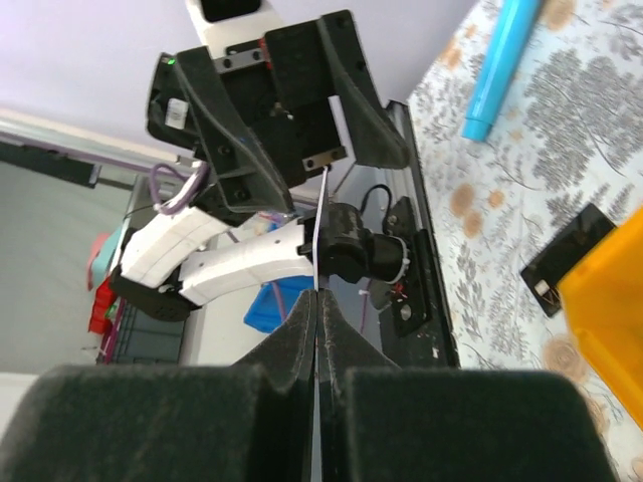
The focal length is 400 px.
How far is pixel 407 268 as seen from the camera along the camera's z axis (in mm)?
525

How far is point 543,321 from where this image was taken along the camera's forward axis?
0.329m

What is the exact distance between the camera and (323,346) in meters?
0.090

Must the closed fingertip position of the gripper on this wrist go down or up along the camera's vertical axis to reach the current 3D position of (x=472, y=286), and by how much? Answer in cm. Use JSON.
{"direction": "down", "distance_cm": 2.4}

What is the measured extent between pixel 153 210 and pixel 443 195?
678mm

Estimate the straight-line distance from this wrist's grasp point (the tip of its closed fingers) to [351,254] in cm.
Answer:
32.4

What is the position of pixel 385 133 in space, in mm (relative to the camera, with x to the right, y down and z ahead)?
(36, -63, 223)

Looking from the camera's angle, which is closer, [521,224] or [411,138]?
[521,224]

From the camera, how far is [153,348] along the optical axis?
7.212 feet

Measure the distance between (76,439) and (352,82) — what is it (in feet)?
0.805

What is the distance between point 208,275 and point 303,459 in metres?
0.483

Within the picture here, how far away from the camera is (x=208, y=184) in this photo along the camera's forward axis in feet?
1.348

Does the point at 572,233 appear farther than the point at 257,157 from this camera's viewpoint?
Yes

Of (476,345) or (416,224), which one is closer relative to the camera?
(476,345)

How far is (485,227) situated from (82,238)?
8.445ft

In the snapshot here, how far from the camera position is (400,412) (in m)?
0.031

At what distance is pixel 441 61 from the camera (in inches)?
22.64

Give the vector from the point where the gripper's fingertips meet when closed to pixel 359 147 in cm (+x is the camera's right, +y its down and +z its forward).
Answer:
(2.6, -8.5, 11.5)

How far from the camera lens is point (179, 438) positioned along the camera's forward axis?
3.0cm

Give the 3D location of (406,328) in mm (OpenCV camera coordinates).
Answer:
(109, 108, 507)

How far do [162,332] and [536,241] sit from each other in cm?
224.3

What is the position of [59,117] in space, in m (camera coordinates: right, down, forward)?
(-0.484, -0.234, 0.718)

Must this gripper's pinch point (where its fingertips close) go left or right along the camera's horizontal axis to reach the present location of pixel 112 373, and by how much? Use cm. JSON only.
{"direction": "left", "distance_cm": 1.7}

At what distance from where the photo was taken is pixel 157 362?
218.3cm

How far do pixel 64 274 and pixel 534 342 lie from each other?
8.526 feet

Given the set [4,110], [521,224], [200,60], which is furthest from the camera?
[4,110]

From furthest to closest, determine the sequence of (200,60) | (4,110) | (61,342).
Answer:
(61,342) > (4,110) > (200,60)
